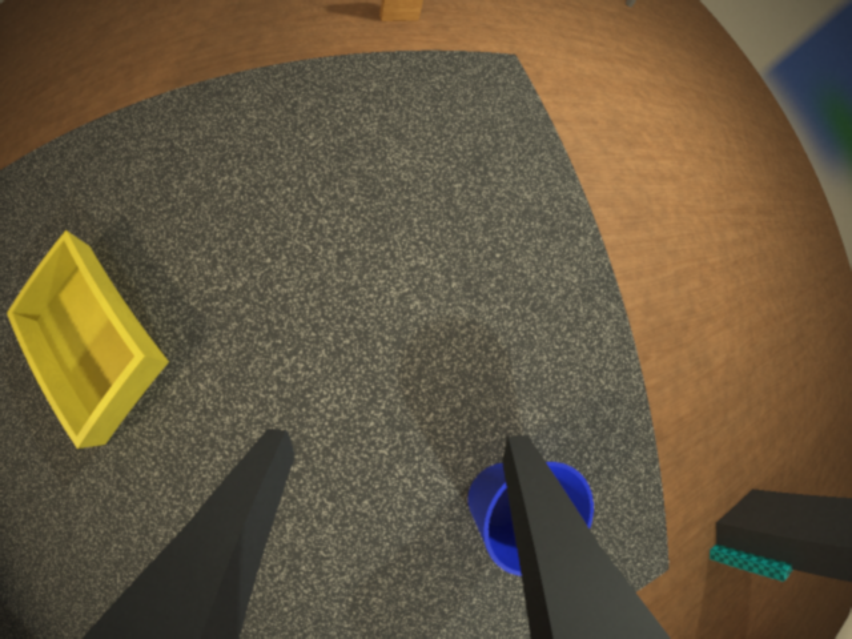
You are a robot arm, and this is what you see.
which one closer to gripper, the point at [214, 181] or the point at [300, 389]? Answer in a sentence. The point at [300, 389] — that one's closer.
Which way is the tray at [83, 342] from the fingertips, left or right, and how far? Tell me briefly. Roughly 319 millimeters left for the tray.
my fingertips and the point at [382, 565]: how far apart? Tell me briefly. About 231 millimeters from the point at [382, 565].
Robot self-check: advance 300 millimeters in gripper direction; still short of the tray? No
